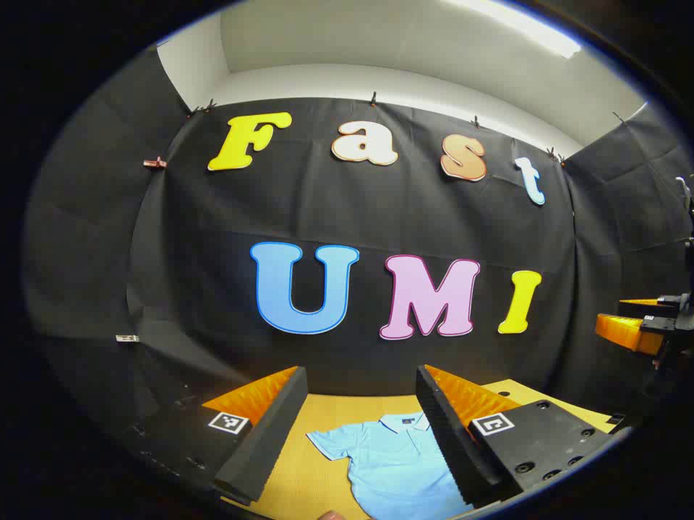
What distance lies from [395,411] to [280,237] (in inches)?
30.80

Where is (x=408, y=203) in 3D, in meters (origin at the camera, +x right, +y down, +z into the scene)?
(0.205, -0.221, 0.758)

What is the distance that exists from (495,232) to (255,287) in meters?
0.888

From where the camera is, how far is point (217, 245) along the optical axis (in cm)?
69.6

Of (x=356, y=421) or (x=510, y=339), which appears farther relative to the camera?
(x=510, y=339)

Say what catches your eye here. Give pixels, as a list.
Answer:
- worktop [306, 462]
- light-blue polo shirt [395, 463]

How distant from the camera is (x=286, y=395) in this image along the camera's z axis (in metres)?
0.104

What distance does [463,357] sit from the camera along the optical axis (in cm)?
75.1

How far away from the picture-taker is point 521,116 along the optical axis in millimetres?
849

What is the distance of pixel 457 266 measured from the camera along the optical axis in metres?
0.736

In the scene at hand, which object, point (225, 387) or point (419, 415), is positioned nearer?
point (419, 415)

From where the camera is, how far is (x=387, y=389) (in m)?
0.749

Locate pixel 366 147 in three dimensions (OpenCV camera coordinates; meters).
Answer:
(0.061, -0.473, 0.773)

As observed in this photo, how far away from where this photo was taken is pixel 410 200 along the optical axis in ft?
2.494

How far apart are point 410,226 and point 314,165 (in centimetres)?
40.6

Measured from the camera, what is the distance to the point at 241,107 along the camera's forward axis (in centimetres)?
74.1

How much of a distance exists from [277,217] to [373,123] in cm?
57.0
